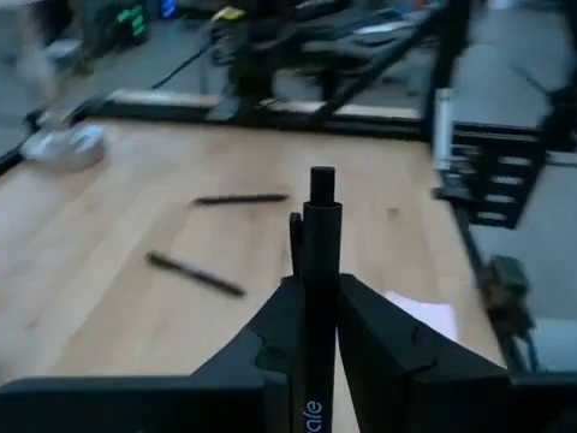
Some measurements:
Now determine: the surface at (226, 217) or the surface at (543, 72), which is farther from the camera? surface at (543, 72)
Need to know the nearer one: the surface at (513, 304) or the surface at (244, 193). surface at (513, 304)
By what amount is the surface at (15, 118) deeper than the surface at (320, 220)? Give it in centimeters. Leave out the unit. 300
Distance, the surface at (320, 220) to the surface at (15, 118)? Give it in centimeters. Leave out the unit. 383
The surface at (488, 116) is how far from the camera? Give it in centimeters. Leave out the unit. 317
